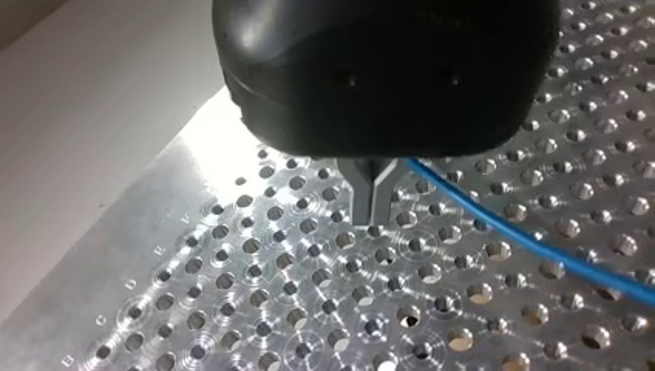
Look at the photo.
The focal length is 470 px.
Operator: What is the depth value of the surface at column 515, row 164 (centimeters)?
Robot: 21.2
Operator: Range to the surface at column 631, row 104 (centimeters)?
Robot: 21.6
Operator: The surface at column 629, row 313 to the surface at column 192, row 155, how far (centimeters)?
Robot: 22.0
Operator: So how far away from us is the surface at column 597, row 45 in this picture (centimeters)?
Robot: 24.4
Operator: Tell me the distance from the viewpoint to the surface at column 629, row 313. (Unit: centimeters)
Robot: 16.4
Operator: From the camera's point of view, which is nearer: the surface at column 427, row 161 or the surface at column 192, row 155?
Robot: surface at column 427, row 161
